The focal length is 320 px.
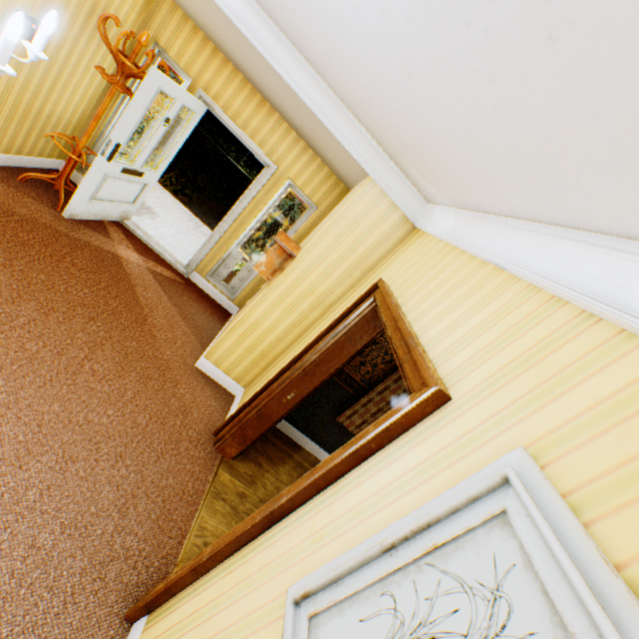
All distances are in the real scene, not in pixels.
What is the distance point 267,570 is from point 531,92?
1992mm

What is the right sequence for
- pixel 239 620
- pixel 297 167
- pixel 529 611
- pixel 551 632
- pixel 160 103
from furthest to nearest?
pixel 160 103 → pixel 297 167 → pixel 239 620 → pixel 529 611 → pixel 551 632

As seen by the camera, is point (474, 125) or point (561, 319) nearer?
point (561, 319)

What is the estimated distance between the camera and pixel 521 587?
0.71 metres

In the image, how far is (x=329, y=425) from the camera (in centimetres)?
432

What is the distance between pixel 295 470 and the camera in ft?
13.2

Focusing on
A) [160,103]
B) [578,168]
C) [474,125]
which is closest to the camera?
[578,168]

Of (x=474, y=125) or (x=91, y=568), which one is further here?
(x=91, y=568)

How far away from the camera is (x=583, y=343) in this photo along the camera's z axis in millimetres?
1023

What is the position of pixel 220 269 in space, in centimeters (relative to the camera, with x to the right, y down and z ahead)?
(-167, -85, 539)

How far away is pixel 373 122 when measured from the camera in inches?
95.7

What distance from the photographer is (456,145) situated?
1.52m

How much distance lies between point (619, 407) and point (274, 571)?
142 centimetres

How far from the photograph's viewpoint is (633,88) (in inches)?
25.0

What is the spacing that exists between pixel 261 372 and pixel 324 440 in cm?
135

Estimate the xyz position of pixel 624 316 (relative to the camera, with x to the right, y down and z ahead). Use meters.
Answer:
(0.90, -0.01, 0.94)

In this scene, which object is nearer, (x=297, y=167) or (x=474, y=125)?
(x=474, y=125)

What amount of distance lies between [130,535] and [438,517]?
2409 millimetres

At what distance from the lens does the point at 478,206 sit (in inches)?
76.4

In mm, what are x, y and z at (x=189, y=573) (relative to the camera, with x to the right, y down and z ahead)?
(-730, 1424, 1791)

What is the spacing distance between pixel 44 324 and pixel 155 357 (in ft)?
3.39

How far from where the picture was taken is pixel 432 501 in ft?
3.29

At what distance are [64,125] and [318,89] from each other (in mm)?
3748
